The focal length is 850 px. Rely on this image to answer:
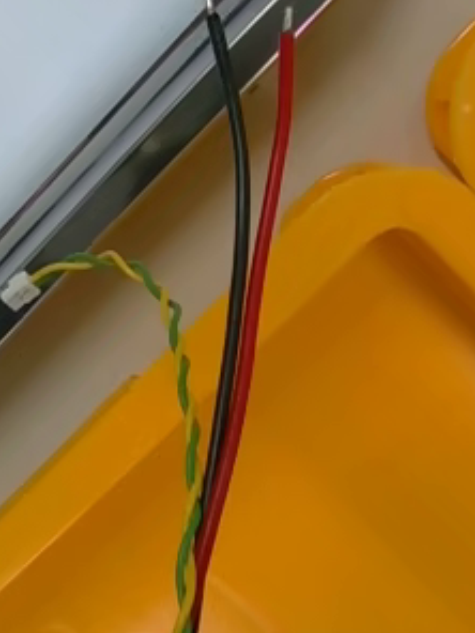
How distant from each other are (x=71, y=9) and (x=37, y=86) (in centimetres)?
2.5

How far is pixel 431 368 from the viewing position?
0.928 ft

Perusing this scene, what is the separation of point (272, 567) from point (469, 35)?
18.9 cm

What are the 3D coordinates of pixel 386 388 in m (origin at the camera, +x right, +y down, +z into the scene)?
(0.049, 0.024, 0.285)

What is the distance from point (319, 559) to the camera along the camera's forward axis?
1.001 feet

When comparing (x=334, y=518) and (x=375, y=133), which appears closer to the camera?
(x=375, y=133)

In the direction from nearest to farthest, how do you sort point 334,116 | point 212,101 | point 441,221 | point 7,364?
point 441,221
point 212,101
point 334,116
point 7,364

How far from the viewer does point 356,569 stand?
306 mm

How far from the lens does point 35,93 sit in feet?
0.850

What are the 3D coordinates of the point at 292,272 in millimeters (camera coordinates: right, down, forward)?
(13, -10, 207)

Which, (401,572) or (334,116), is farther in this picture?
(401,572)

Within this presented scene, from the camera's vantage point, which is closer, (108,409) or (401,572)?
(108,409)

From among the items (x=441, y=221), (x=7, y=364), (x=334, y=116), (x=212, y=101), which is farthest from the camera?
(x=7, y=364)

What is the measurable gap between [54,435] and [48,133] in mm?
105

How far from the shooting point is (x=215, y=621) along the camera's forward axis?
314 mm

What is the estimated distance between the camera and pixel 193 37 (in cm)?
24.8

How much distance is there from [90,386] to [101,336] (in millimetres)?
19

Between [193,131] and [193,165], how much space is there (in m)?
0.030

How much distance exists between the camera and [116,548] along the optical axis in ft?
1.005

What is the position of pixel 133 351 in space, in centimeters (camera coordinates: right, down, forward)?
(-3.5, 1.2, 28.6)

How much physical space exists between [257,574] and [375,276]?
0.387 ft

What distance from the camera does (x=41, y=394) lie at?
0.954ft

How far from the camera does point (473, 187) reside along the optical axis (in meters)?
0.201
